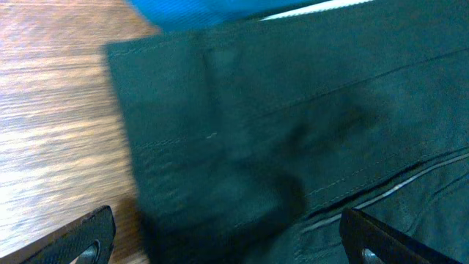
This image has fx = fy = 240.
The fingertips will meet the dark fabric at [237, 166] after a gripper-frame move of 0.00 m right, 0.00 m up and 0.03 m forward.
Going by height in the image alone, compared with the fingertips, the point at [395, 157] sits higher.
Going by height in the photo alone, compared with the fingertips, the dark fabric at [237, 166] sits higher.
